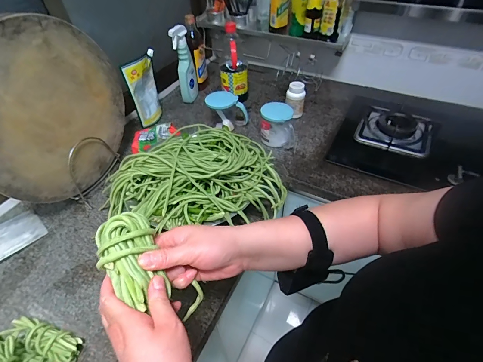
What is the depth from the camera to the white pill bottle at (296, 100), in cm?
91.7
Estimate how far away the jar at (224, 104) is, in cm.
90.3
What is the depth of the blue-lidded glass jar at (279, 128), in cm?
83.3
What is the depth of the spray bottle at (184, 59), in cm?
97.4
